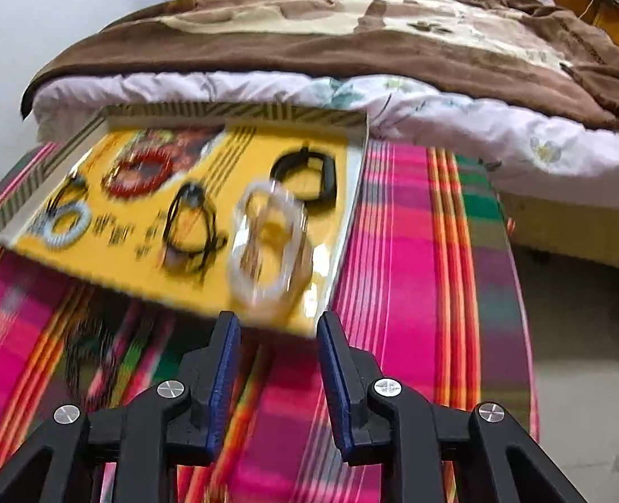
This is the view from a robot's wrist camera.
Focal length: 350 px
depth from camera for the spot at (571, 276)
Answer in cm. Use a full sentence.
The spot at (571, 276) has a depth from the camera of 81.8cm.

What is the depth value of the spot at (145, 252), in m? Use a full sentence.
The distance between the lens and the spot at (145, 252) is 0.246m.

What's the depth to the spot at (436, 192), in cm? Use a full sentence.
The camera sees the spot at (436, 192) at a depth of 28.8cm.

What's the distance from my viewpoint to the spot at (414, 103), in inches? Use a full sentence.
The distance between the lens and the spot at (414, 103) is 19.5in.

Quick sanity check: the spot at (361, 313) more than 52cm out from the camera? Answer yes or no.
no

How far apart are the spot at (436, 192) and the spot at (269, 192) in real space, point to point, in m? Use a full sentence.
The 3D distance between the spot at (436, 192) and the spot at (269, 192) comes to 0.150m.

